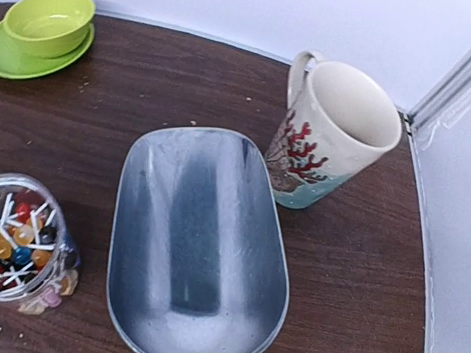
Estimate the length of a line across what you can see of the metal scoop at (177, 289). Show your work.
Physical span ≈ 5.7 cm
Edges: (108, 293), (287, 284)
Span in pixels = √((287 - 108)² + (293 - 284)²) = 179 px
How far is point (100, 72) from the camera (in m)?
0.38
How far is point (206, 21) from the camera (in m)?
0.44
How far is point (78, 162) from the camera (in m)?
0.33
